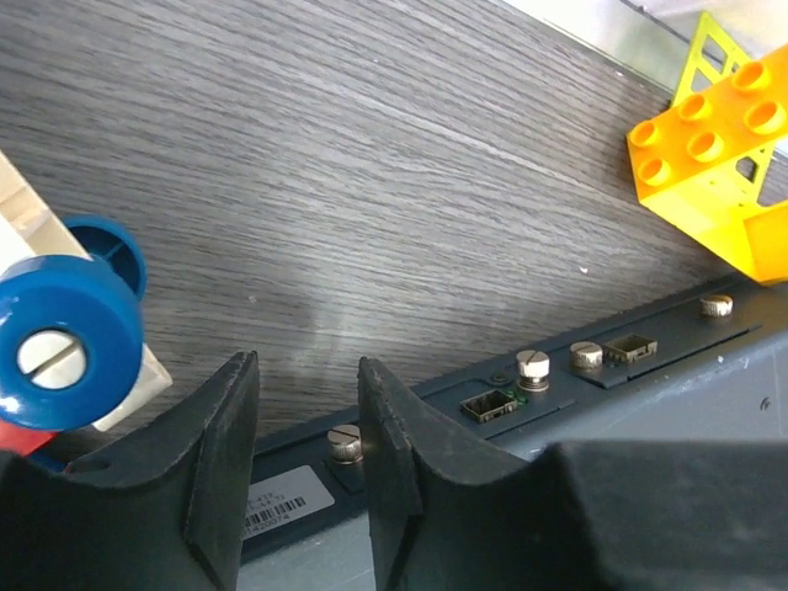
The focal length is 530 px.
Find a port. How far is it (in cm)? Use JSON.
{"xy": [632, 347], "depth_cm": 18.2}
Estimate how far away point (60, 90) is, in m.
0.124
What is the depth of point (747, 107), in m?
0.161
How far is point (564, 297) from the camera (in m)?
0.202
